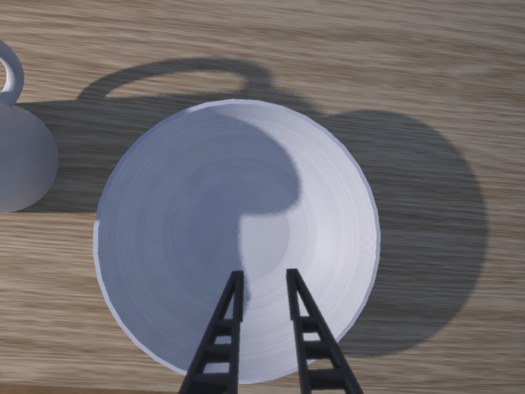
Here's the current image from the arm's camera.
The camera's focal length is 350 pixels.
how far to strafe and how far to raise or lower to aim at the surface at (231, 118)
Roughly is fine.
Answer: 0.02 m left / 0.01 m up
L/R offset to the bowl at (226, 219) from the tips?
A: 0.03 m right
B: 0.03 m left
Answer: B
gripper pushed 0.2 m where it points... still short of the bowl at (226, 219)?
A: Yes
B: No
Answer: B
Sideways move to line up with the surface at (80, 256), please.
A: 0.14 m left
B: 0.14 m right
Answer: A
Side offset from my fingertips to the surface at (147, 273)?
A: 0.09 m right
B: 0.09 m left
Answer: B
